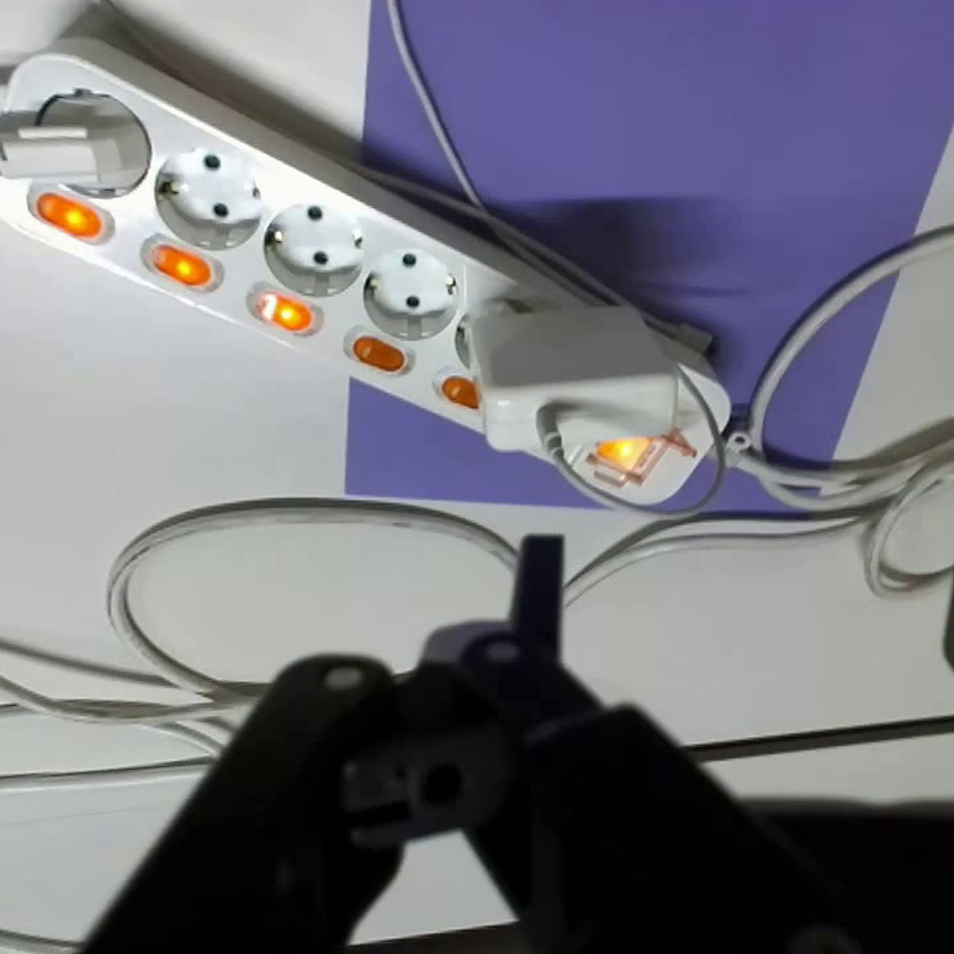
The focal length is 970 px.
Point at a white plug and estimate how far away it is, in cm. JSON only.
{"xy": [574, 362], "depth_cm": 36.9}
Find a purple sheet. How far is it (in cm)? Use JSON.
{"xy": [704, 141], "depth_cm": 42.7}
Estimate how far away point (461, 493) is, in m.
0.508
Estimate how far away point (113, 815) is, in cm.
59.4
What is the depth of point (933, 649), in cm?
63.6
